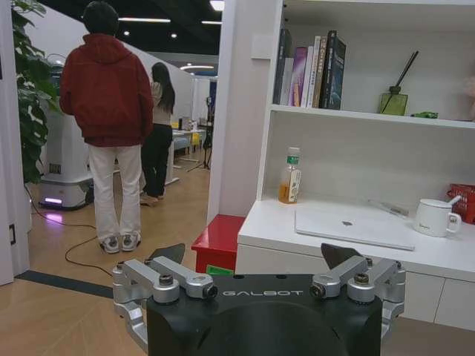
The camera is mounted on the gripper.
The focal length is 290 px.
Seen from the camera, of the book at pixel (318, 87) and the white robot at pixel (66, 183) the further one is the white robot.
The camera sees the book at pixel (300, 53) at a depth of 1.010 metres.
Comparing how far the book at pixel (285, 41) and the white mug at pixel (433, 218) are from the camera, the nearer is the white mug.
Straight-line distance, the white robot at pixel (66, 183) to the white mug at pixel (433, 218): 2.936 metres.
